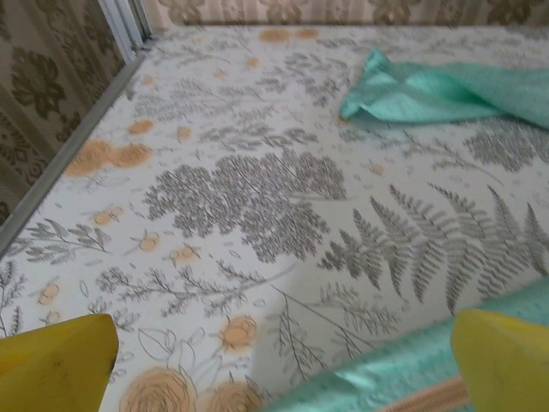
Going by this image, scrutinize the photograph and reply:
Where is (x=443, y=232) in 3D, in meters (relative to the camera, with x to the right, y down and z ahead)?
(0.113, 0.017, 0.226)

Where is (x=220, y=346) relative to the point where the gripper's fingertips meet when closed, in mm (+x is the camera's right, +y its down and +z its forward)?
(-34, 45, 95)

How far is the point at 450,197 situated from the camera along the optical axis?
24.4cm

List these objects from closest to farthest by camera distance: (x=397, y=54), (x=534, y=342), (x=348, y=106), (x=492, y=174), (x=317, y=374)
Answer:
(x=534, y=342) → (x=317, y=374) → (x=492, y=174) → (x=348, y=106) → (x=397, y=54)

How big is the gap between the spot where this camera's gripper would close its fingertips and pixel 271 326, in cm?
10.7

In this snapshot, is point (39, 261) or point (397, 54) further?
point (397, 54)

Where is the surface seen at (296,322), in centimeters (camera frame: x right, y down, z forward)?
(1.1, 6.8, 19.5)

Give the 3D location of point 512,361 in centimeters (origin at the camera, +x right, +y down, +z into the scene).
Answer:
(5.0, 3.3, 7.0)

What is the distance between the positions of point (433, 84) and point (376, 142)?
8.5 centimetres

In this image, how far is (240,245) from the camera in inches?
9.02

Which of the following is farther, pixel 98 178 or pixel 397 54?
pixel 397 54

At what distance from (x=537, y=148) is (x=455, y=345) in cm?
25.5

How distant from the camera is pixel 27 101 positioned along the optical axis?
0.334 m

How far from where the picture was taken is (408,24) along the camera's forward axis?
43.3cm

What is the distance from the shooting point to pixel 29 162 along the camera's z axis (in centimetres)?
34.1

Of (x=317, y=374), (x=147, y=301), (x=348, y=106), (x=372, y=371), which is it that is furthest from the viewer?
(x=348, y=106)

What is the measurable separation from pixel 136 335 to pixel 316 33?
1.258ft

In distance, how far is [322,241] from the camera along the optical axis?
228 millimetres

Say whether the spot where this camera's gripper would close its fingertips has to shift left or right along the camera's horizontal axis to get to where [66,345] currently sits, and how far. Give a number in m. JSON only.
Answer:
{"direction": "left", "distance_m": 0.049}

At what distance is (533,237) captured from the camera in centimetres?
22.0

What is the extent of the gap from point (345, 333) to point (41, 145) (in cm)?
36.2

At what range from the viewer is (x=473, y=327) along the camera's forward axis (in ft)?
0.274

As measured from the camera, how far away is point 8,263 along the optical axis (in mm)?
231

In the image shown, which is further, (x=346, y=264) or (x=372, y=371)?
(x=346, y=264)

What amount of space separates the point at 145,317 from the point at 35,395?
0.143 metres

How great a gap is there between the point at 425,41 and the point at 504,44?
8.4 centimetres

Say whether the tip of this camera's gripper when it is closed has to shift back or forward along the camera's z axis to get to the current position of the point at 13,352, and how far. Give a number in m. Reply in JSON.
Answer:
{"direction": "back", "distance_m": 0.022}
